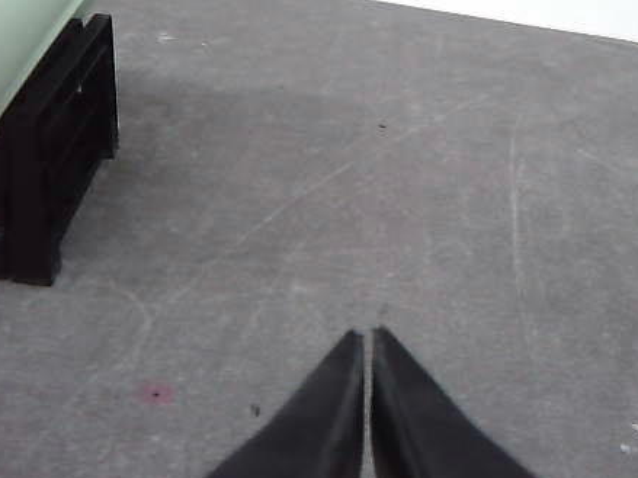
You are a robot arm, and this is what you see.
Operator: How much distance separates the camera from the spot at <635, 177>?
A) 825 millimeters
B) 440 millimeters
Robot: B
Operator: Say how far the spot at <103, 10> is from the spot at <515, 183>.
A) 361 millimeters
B) 232 millimeters
Robot: A
Operator: Range to the spot at <103, 10>?
A) 958 millimeters
B) 542 millimeters
C) 2994 millimeters
D) 1694 millimeters
Robot: B
